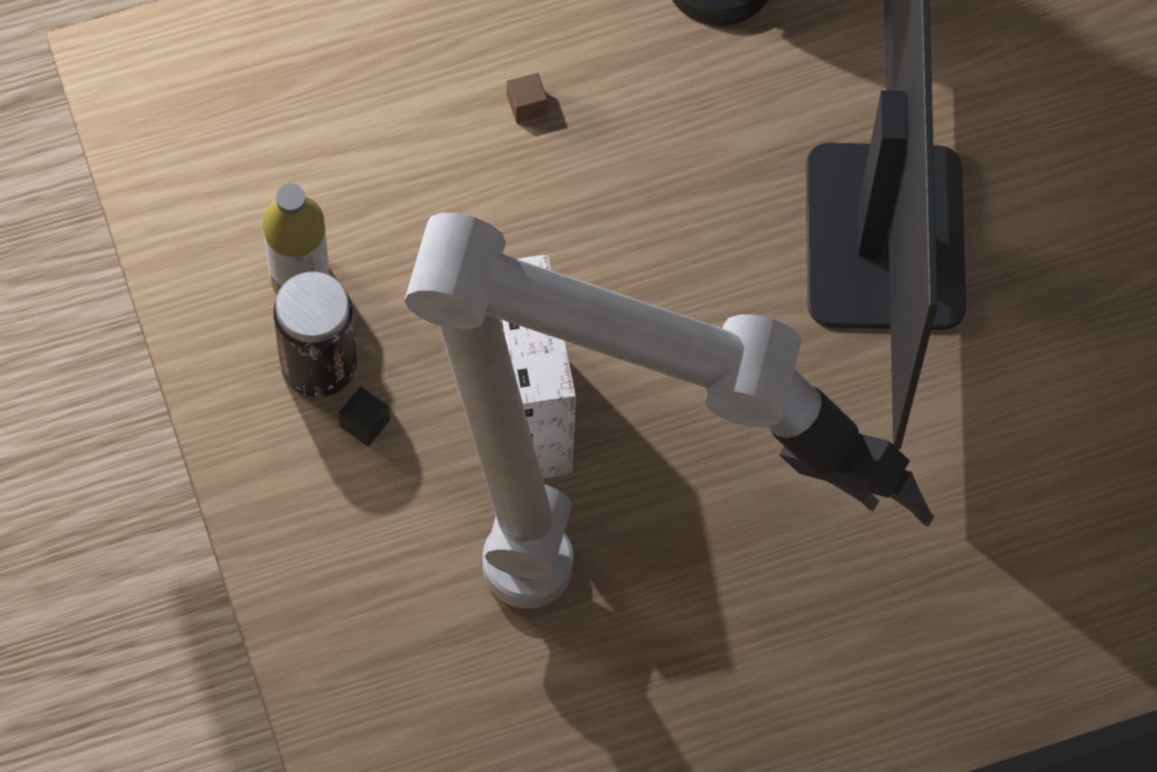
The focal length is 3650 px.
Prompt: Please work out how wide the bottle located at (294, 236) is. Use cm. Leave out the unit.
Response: 6

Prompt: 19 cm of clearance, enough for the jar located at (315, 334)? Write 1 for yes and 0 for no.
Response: 1

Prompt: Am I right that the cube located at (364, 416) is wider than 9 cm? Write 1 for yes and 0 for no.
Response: 0

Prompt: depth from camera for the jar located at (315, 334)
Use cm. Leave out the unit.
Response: 372

